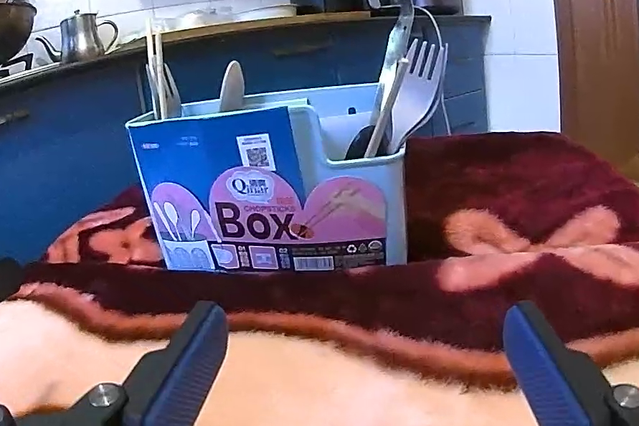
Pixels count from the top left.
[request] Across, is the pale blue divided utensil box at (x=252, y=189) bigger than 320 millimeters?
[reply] no
